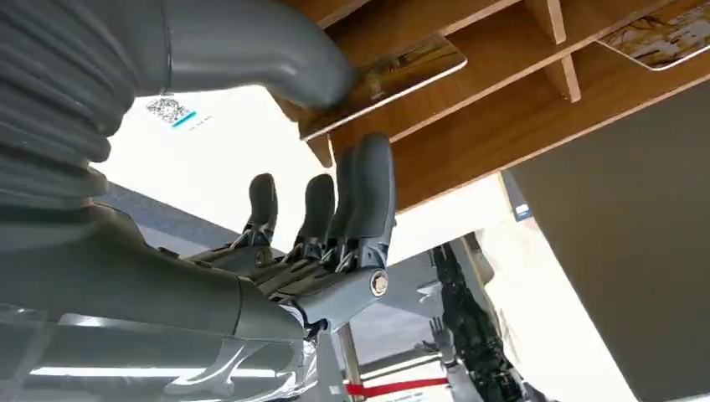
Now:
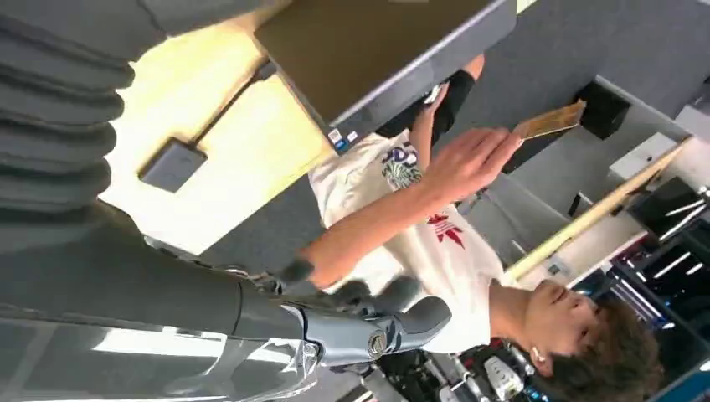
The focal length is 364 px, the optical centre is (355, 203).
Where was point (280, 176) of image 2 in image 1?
[451, 232]
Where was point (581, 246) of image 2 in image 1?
out of view
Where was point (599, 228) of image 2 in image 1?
out of view
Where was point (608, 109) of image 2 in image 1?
out of view
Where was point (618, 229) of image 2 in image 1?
out of view
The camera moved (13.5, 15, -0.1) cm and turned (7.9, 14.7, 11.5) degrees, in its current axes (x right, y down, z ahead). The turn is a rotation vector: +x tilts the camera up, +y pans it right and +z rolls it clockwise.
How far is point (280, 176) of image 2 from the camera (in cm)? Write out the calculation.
Same point in image 1: (451, 232)
Lens distortion: small
Without the rotation = (451, 232) rotated by (-7.9, -14.7, -11.5) degrees = (365, 271)
Shift in y = 271 - 176 = 95 px
Pixels from centre = 271 - 203 = 68 px
Depth = (focal length * move down - pixels from centre * move ahead) / shift = (364 * 15 - 68 * (-0.1)) / 95 = (5460 - (-6.8)) / 95 = 5466.8 / 95 = 57.5 cm
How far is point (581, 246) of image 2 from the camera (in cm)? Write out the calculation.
Same point in image 1: out of view, so can't triangulate
Depth by eye ≈ 258.3 cm
